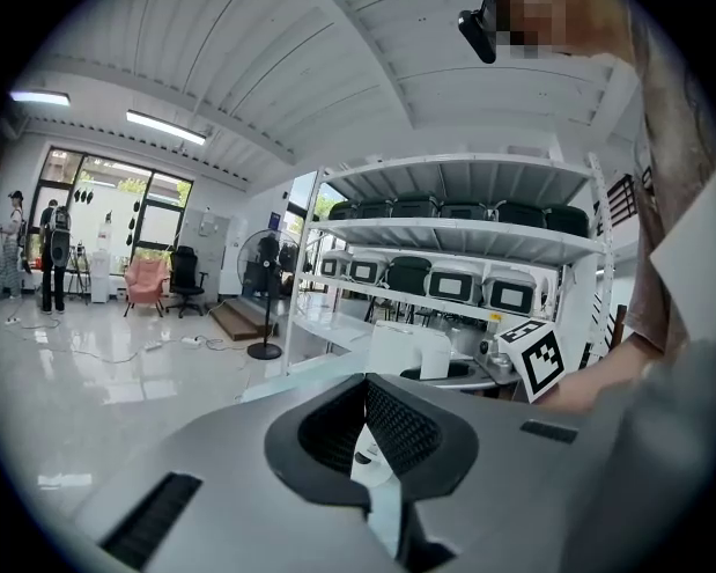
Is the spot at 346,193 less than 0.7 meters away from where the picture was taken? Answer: no
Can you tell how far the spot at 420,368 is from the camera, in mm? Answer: about 220 millimeters
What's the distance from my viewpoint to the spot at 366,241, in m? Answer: about 1.677 meters
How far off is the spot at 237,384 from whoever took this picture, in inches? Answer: about 49.4 inches
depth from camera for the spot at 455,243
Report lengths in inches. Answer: about 44.4 inches
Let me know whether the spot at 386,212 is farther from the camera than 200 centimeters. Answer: no
